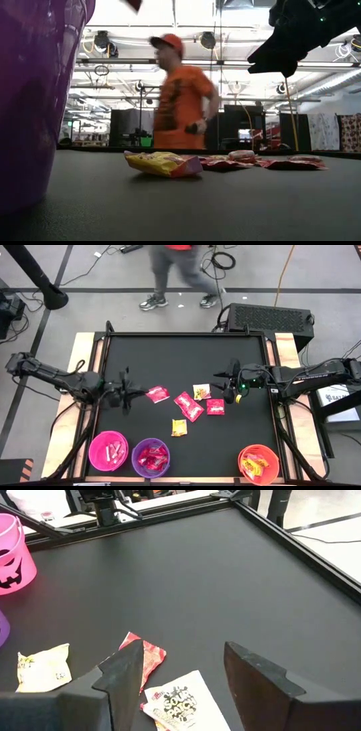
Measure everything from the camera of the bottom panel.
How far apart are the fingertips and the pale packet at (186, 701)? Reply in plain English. Looks like 175 millimetres.
